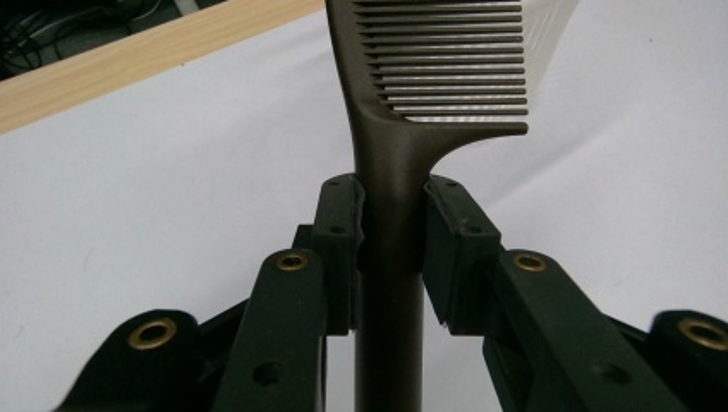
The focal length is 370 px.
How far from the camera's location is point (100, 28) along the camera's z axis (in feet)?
4.363

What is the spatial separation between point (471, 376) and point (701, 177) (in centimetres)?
18.7

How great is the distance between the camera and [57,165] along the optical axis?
0.233 m

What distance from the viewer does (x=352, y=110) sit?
10.2 centimetres

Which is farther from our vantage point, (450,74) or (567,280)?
(450,74)

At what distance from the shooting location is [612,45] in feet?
0.926

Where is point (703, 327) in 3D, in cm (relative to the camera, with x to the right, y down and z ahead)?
(5.6, 2.0, 6.0)

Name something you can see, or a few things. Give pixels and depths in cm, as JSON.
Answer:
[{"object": "comb", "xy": [390, 198], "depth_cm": 9.9}]

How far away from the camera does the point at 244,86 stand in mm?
268

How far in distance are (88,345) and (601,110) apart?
0.328 metres

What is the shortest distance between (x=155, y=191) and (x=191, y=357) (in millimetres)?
193

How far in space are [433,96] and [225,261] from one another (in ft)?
0.476

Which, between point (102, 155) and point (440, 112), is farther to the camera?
point (102, 155)

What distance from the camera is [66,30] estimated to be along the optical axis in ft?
4.344

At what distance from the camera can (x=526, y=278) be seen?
0.067 meters

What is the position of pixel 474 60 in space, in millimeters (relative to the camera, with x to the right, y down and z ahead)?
(31, -40, 102)

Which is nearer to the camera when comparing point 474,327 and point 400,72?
point 474,327

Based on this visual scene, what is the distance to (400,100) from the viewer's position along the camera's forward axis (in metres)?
0.102
